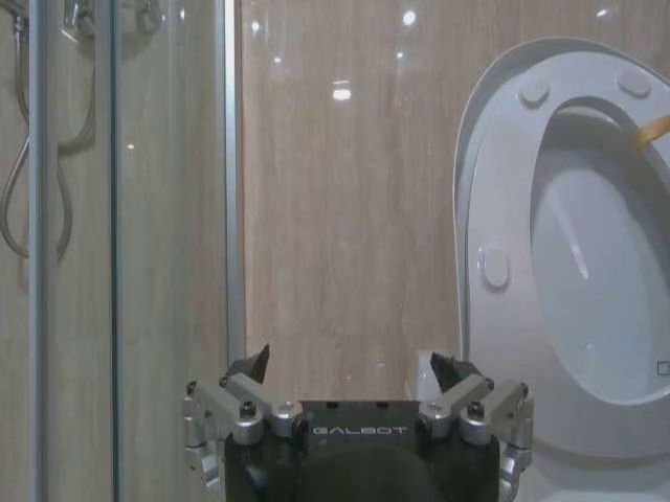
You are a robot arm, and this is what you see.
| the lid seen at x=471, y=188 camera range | 0.455 m |
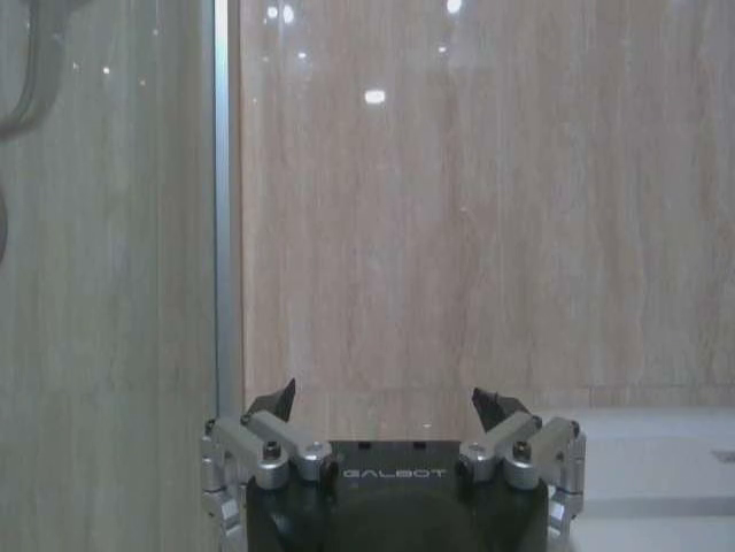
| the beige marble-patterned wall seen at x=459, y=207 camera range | 0.607 m |
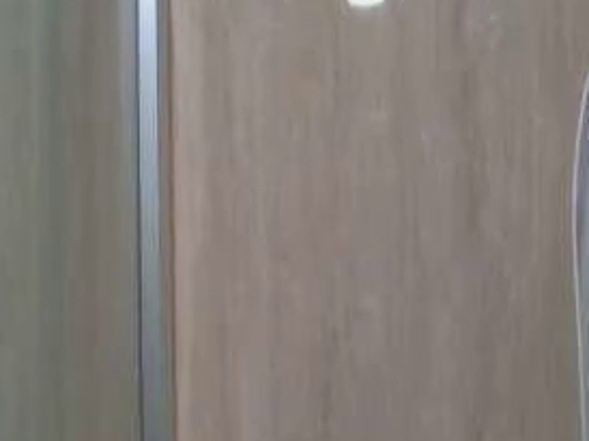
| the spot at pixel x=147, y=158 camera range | 0.809 m |
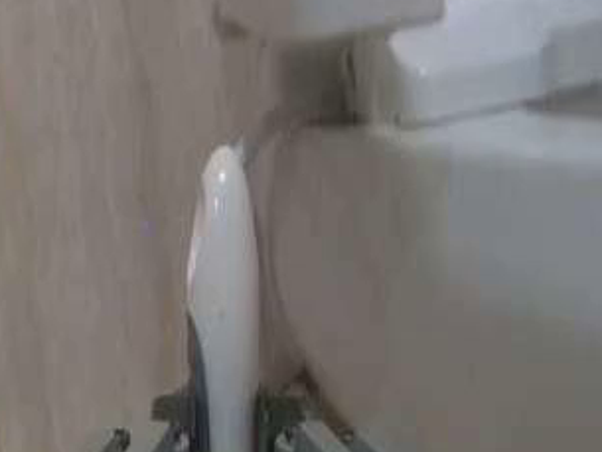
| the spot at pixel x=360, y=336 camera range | 0.418 m |
